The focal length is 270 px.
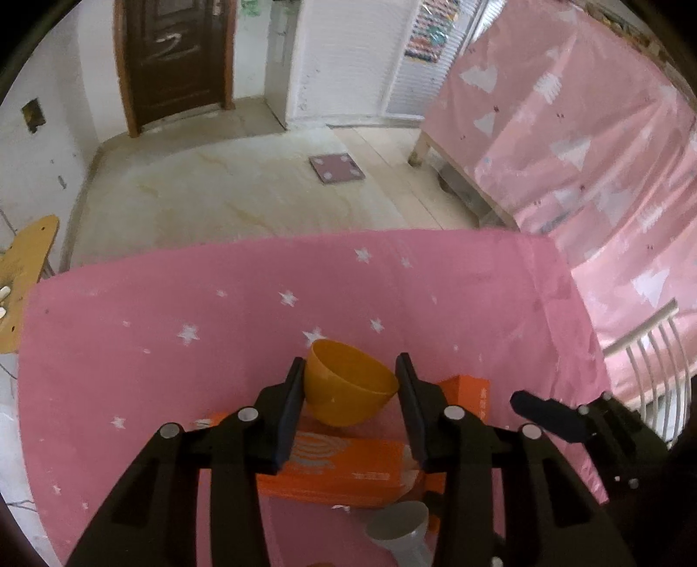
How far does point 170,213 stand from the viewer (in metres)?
1.052

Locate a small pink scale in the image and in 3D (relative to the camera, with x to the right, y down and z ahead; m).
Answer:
[336, 168], at (-0.078, -0.734, 1.394)

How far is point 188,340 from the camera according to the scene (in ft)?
0.433

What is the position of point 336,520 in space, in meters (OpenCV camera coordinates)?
(-0.007, 0.116, 0.105)

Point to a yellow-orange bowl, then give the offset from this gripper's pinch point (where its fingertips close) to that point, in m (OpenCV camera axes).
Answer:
(348, 388), offset (0.000, -0.002, -0.037)

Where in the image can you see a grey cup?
(400,530)

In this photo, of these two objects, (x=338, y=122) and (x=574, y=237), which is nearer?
(x=574, y=237)

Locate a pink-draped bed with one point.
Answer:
(566, 144)

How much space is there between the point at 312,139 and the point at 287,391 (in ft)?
5.884

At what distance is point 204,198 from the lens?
1129 mm

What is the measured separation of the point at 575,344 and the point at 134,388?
0.363m

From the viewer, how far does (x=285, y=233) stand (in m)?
1.118

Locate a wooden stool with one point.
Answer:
(26, 271)

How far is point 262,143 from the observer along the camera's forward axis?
1.414 m

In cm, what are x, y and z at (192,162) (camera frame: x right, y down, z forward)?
(-94.0, -81.0, 124.2)

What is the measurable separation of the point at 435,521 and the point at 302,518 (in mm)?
67

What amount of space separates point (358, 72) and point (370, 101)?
283 mm

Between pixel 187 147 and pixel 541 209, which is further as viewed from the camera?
pixel 187 147

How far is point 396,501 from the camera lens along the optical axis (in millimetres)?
110

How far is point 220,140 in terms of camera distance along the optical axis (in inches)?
54.19

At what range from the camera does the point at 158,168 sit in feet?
3.854

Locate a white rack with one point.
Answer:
[663,356]

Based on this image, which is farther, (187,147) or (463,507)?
(187,147)
